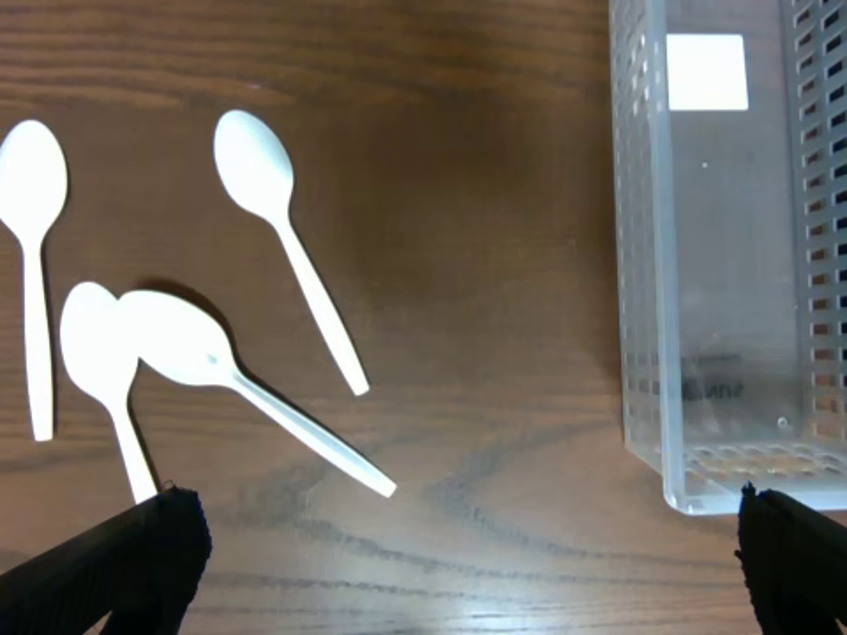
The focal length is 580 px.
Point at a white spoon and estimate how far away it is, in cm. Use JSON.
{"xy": [29, 173], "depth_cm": 29.9}
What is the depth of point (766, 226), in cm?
32.2
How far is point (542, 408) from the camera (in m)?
0.31
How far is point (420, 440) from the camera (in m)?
0.30
